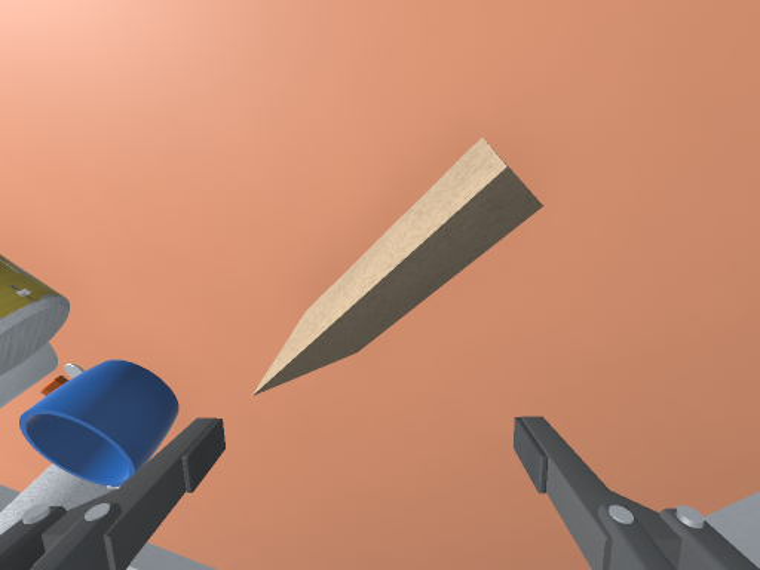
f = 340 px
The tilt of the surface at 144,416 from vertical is 4°.
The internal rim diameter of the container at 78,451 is 78 mm.
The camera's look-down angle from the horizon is 59°.
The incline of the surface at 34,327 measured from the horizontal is 90°.
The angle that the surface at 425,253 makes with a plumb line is 33°.
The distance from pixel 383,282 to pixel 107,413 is 241 mm.
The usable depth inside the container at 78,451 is 48 mm.
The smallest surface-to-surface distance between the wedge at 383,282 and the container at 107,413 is 152 mm.
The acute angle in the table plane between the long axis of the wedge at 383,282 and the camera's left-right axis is 48°.
